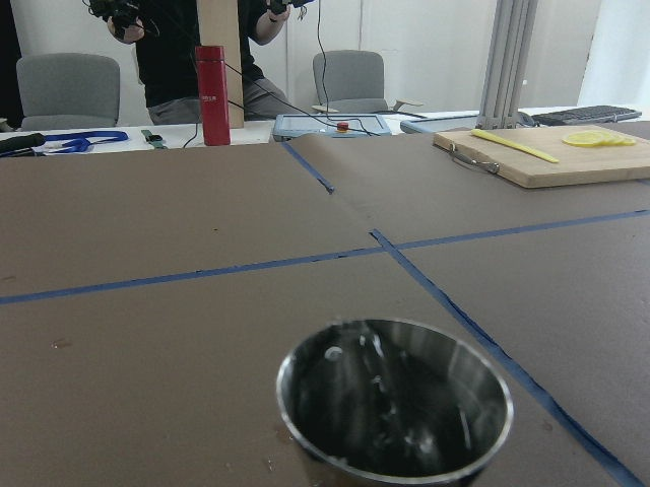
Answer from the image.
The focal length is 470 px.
> How far off is the spot at [84, 367] from the spot at [321, 116] in cm?
114.9
> How far off is the spot at [316, 170] from the spot at [115, 423] in cm?
44.6
> How far off is the spot at [425, 298] from the spot at [284, 432] in cm?
15.7
